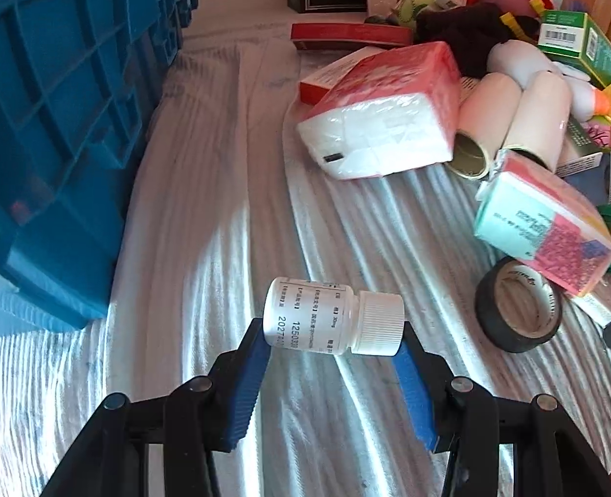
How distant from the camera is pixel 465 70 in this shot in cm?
23.5

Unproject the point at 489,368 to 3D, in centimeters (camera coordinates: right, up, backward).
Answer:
(9.5, -6.3, -12.6)

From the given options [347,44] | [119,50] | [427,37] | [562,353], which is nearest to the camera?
[119,50]

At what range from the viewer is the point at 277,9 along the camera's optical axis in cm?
49.7

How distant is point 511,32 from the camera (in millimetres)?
192

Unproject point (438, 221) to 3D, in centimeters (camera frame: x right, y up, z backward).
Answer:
(8.4, 1.8, -17.7)

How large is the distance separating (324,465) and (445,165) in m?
0.211

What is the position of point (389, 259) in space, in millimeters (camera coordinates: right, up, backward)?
(47, -6, -164)

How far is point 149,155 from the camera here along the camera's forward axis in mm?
224

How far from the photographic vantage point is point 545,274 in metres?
0.126

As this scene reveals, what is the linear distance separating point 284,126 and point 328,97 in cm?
6.3

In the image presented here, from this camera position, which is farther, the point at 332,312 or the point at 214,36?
the point at 214,36

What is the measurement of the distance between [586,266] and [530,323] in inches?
1.94

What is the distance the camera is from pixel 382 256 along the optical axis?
6.51 inches

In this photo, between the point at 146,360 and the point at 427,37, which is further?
the point at 427,37

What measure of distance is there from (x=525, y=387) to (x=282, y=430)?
0.425ft

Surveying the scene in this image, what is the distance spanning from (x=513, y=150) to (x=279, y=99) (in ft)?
0.677

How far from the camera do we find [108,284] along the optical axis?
0.153 m

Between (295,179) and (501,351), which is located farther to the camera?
(295,179)

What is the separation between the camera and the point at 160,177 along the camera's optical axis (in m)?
0.209

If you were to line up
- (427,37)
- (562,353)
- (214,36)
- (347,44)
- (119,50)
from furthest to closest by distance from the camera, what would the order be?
(214,36)
(347,44)
(427,37)
(562,353)
(119,50)

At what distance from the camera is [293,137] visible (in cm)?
22.3

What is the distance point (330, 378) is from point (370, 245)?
7.8cm
